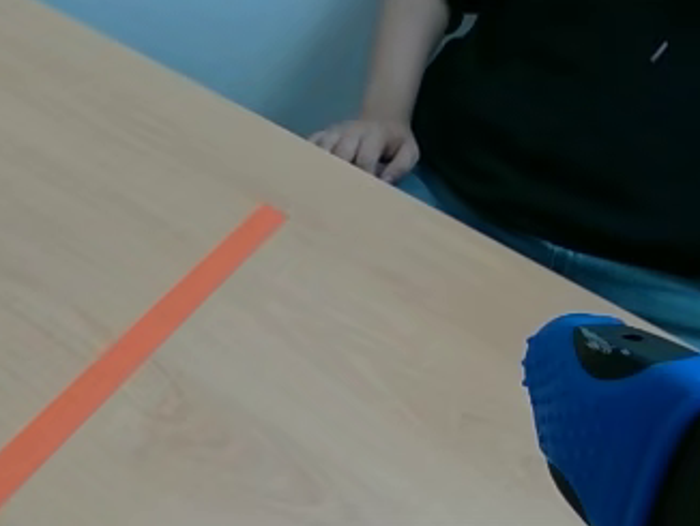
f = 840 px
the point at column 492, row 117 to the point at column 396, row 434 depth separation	15.1 in
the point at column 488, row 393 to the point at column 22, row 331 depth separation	3.2 in
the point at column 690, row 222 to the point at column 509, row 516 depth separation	14.6 in
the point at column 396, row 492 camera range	17.2 in
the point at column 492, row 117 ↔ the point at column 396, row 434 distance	18.3 in
